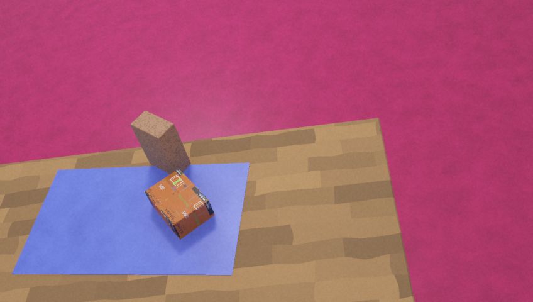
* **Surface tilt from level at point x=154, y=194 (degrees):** 0 degrees
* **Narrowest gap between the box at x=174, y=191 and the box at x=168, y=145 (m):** 0.019 meters
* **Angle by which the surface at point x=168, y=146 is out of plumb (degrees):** 0 degrees
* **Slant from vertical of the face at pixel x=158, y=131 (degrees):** 90 degrees
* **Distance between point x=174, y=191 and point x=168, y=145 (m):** 0.076 meters
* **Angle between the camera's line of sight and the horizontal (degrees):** 47 degrees
